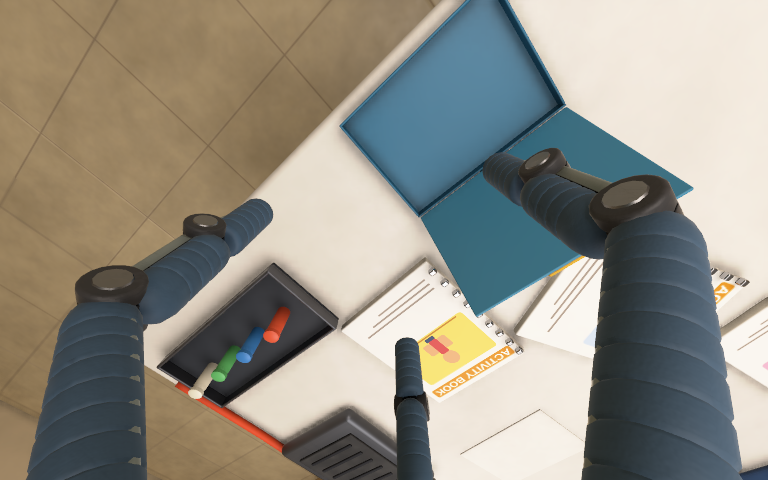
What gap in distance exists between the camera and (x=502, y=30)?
12.90 inches

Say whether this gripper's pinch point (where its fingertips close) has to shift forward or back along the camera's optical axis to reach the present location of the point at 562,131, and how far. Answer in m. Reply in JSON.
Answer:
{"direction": "forward", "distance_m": 0.167}

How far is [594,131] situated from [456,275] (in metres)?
0.212

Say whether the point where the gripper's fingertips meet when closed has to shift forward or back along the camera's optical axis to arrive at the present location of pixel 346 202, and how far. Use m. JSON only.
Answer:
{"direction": "forward", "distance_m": 0.258}

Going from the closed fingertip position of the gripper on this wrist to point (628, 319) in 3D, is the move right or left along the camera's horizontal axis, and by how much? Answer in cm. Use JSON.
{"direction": "right", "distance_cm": 3.9}

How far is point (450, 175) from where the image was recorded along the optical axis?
15.72 inches

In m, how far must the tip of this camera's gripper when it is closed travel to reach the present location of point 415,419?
0.086

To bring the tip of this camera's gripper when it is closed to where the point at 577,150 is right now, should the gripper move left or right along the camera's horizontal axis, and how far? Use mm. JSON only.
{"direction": "right", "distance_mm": 206}

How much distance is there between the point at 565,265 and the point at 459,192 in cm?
15.4

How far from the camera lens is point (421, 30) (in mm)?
334

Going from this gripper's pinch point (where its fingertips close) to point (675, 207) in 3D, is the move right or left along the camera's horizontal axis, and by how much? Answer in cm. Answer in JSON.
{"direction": "right", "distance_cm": 5.9}

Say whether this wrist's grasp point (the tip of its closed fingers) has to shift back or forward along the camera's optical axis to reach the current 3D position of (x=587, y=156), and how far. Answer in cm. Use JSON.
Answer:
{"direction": "forward", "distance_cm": 14.0}

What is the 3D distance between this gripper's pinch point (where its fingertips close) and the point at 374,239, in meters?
0.283

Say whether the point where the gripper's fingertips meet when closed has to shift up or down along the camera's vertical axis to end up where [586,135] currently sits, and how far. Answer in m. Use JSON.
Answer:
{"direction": "up", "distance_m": 0.119}

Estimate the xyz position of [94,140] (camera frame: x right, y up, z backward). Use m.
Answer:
(-1.108, 0.381, -1.127)

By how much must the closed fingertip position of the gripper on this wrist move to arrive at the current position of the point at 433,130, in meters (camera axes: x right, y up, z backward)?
(0.062, 0.146, -0.208)

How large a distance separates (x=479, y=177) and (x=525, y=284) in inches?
5.92

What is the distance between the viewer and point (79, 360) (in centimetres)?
6.2

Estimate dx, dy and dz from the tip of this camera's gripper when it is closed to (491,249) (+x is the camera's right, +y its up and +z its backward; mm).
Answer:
(119, -4, -163)

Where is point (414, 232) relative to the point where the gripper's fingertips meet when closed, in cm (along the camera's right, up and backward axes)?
(4.4, 1.8, -27.5)
